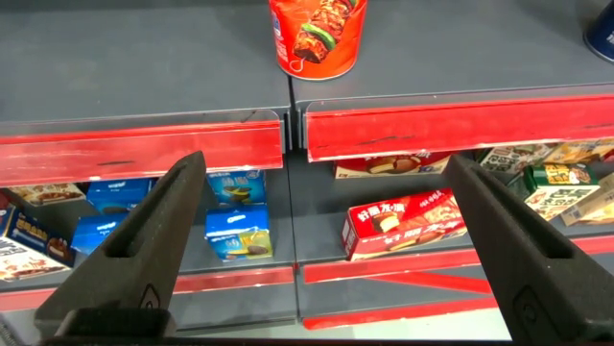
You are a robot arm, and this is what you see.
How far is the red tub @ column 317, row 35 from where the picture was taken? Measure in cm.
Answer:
23.6 centimeters
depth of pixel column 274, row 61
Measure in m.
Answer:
0.276 meters
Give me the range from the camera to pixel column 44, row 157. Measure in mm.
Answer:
231 millimeters
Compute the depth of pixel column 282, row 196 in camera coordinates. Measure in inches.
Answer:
26.4 inches
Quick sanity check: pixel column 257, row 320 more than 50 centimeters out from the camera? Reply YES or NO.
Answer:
YES
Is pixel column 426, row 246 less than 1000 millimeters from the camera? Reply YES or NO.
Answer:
YES
